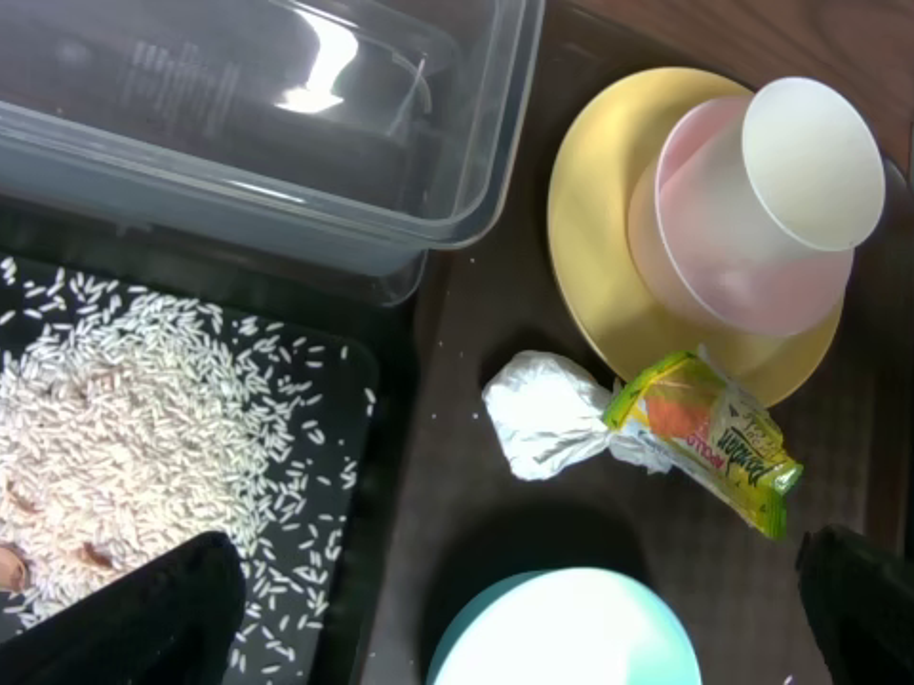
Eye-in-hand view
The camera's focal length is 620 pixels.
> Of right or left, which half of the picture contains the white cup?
right
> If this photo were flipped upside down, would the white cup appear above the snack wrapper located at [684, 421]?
no
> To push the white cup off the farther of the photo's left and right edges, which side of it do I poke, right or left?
right
